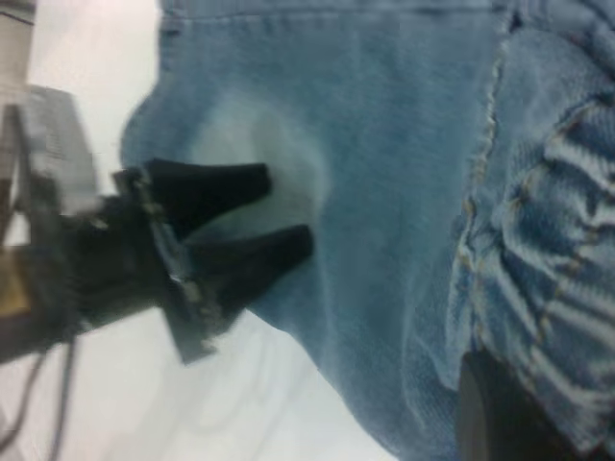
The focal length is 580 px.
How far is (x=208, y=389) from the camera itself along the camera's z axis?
41.1 cm

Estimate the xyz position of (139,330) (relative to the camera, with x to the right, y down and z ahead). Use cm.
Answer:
(-13.9, 8.2, 50.1)

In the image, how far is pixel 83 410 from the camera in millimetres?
585

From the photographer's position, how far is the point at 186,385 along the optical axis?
434 millimetres

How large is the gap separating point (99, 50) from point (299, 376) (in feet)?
1.523

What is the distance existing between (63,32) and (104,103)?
0.194m

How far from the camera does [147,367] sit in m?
0.485

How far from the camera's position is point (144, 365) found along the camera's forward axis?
490 mm

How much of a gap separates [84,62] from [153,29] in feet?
0.592

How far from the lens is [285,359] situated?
345 millimetres

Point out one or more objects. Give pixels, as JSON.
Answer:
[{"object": "faded leg", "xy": [259, 154]}]

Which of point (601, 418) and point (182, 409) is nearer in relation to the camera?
point (601, 418)

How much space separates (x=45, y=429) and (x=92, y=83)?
396 mm

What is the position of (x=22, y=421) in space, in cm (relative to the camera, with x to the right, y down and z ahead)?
(-35.6, 23.7, 75.0)

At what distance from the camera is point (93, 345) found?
1.895 ft

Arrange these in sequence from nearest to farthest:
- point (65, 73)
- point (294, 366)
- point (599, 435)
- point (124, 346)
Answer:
point (599, 435) < point (294, 366) < point (124, 346) < point (65, 73)

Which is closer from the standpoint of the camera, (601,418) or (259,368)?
(601,418)

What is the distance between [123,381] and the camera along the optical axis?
20.38 inches
